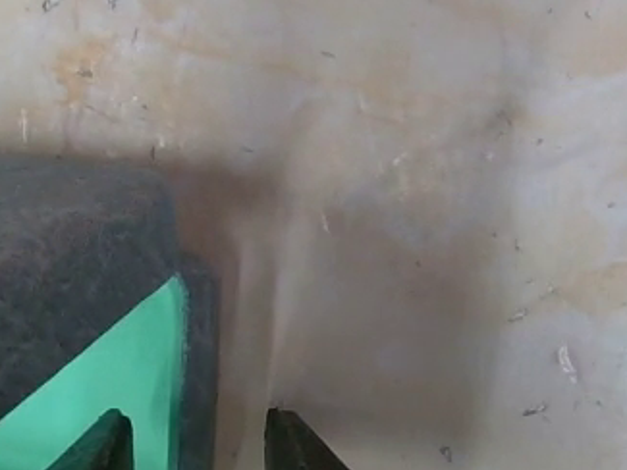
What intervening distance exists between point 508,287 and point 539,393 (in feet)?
0.065

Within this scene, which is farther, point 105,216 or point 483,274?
point 483,274

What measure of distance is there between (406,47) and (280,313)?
53 mm

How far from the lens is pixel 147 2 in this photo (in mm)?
148

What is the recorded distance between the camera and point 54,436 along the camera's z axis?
162 mm

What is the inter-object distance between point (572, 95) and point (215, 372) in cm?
8.2

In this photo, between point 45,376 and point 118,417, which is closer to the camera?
point 45,376

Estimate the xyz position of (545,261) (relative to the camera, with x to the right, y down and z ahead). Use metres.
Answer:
(0.039, 0.005, 0.134)

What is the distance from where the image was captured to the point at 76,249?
0.097 m

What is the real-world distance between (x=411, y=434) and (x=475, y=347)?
21 mm

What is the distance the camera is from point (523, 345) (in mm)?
137

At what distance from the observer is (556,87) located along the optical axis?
13.1 centimetres

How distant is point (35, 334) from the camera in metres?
0.087

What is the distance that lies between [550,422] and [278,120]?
73 mm

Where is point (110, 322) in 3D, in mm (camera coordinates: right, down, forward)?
(-29, 13, 107)

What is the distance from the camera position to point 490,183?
13.5 centimetres

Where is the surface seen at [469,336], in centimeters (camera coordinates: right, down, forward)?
(2.8, 1.8, 13.9)

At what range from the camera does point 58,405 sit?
16.1 centimetres

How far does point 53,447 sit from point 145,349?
0.038 meters

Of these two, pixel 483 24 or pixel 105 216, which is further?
pixel 483 24

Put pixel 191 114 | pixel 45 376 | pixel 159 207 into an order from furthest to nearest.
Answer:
pixel 191 114 → pixel 159 207 → pixel 45 376

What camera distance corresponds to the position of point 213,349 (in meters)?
0.149

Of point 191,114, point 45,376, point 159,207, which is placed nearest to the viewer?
point 45,376
